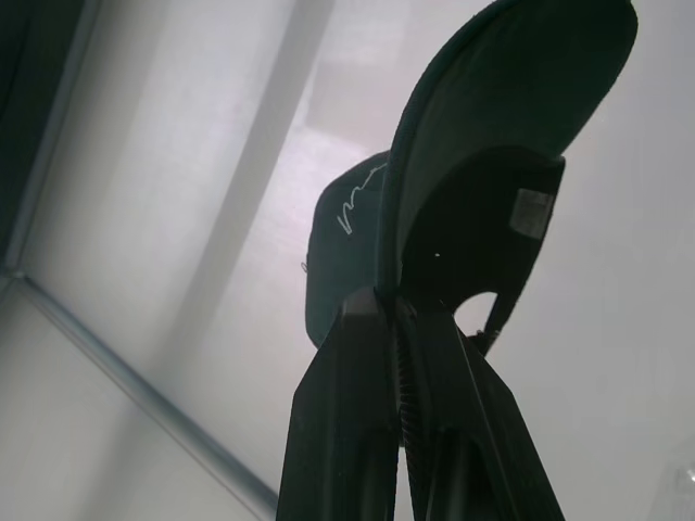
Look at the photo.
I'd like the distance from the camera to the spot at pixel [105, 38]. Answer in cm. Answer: 83.3 centimetres
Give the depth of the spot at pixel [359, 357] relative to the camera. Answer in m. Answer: 0.072 metres
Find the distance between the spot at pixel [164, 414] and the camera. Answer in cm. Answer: 81.9 centimetres
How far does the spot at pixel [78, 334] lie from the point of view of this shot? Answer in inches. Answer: 36.5 inches
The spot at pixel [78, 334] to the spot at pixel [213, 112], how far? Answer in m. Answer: 0.579 metres
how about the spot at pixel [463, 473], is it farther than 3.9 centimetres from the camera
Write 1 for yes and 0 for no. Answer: 1
